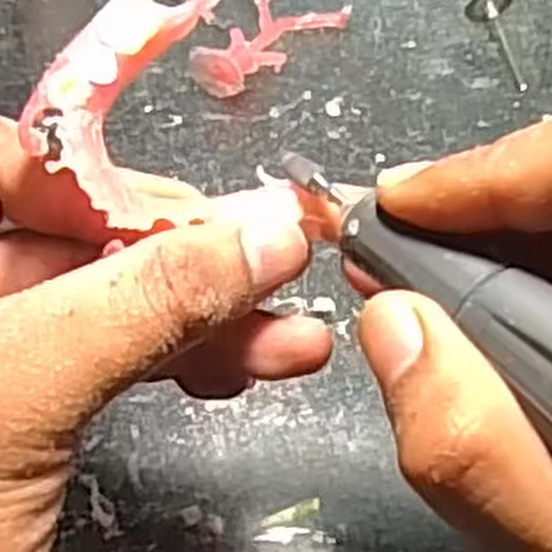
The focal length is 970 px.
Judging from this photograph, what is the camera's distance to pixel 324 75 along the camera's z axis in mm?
372

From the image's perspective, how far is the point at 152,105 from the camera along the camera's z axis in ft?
1.170

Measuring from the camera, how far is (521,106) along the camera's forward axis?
364 mm

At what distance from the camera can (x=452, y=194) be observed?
162 mm

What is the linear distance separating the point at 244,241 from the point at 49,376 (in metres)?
0.046

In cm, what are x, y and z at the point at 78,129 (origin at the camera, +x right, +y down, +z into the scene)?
(-3.6, -2.7, 17.9)

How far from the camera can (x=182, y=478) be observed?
0.262m

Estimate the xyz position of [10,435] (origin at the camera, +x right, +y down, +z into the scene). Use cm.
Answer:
(-4.2, 2.5, 15.9)

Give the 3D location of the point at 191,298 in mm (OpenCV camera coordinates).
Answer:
(-15, 4, 176)

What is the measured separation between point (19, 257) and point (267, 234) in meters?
0.052

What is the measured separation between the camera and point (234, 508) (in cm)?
25.7

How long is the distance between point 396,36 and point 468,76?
0.037 metres

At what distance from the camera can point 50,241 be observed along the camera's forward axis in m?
0.207

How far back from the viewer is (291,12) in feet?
1.310

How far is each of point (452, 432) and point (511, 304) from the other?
2.4 centimetres

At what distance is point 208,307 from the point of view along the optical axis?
178 millimetres

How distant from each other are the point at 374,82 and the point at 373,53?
18 mm

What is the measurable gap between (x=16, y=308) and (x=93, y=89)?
0.142ft
